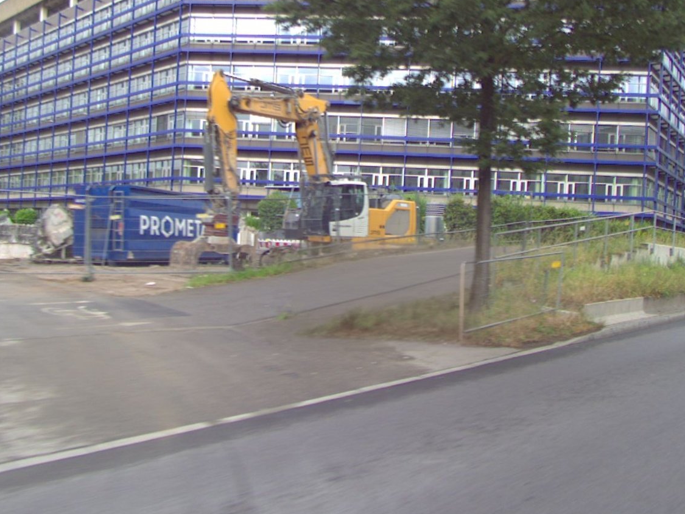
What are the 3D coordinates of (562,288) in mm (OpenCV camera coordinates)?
(4227, 593, 12204)

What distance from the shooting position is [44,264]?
1741cm

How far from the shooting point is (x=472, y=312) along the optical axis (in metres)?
10.2

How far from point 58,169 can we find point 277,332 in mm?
61706

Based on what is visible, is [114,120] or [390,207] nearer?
[390,207]

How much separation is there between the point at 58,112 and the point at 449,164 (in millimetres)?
41741

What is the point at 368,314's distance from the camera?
9603 millimetres

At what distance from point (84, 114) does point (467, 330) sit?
56745 millimetres

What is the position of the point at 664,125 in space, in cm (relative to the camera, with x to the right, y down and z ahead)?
(2429, -963, 4846)

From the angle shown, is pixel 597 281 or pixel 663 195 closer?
pixel 597 281

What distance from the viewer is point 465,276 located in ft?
36.4

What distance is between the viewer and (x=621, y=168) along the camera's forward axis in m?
48.5

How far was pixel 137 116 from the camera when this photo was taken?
52.5m

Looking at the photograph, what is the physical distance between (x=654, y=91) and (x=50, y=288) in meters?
48.0

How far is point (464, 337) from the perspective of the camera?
9493mm

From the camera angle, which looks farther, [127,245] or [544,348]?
[127,245]

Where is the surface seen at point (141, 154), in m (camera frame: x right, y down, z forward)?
(-18.03, -8.76, 52.44)

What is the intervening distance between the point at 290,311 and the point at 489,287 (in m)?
4.56

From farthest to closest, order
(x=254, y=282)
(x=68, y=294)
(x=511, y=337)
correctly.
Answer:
(x=254, y=282), (x=68, y=294), (x=511, y=337)

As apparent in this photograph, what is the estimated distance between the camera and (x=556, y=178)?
48693 mm

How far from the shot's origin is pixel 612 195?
157 ft

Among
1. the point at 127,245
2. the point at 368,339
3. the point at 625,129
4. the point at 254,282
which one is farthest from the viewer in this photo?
the point at 625,129

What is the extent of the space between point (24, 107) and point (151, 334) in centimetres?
6891
